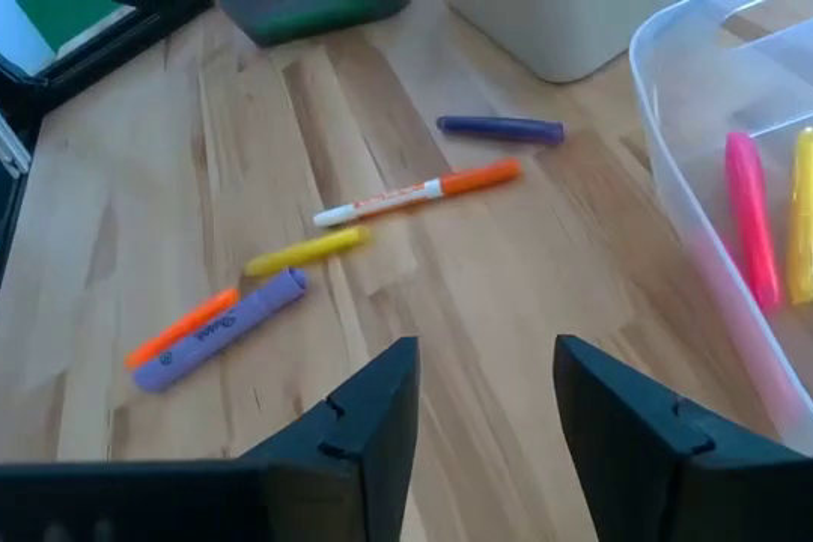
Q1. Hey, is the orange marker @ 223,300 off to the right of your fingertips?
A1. no

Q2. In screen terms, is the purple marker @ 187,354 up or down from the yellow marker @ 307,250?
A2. down

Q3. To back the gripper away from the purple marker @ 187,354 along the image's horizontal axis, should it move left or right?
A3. right

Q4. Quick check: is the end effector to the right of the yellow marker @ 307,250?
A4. yes

